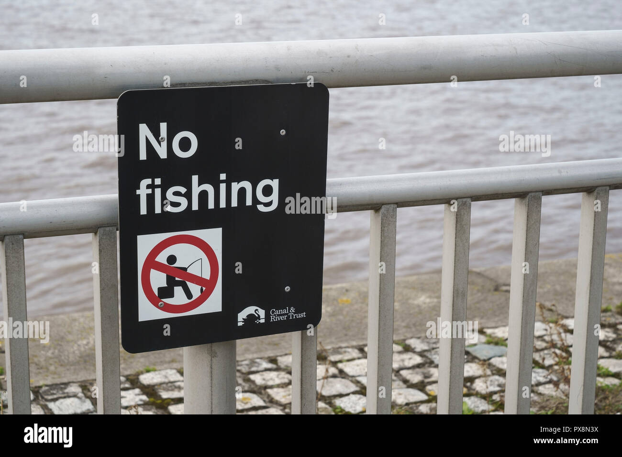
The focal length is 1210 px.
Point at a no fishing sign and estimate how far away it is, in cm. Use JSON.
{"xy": [221, 213], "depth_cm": 170.5}
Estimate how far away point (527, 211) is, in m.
1.952
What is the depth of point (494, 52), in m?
1.783
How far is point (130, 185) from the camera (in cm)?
162.8
